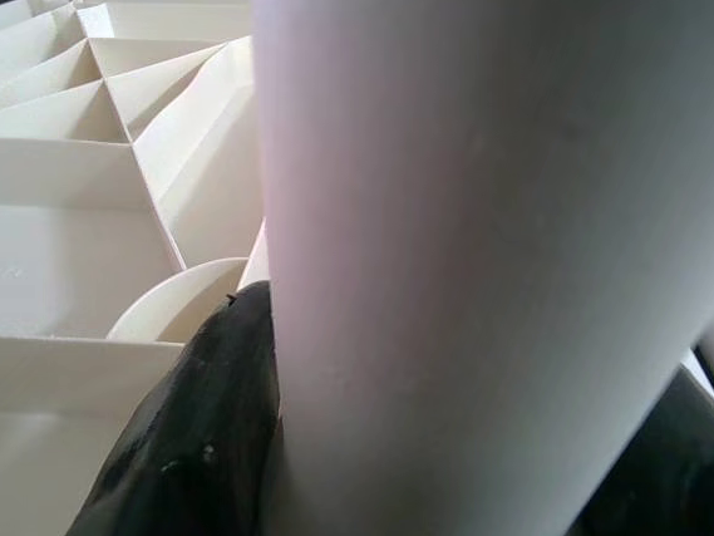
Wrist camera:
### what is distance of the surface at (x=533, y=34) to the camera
42 millimeters

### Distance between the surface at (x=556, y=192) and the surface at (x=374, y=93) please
19 millimeters

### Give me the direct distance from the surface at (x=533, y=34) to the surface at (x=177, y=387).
54 millimeters

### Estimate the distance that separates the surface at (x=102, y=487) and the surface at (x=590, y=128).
63 millimeters

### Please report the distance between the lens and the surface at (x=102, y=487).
57 millimeters

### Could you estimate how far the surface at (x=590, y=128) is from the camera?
44 millimeters

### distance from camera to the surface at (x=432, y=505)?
57 millimeters

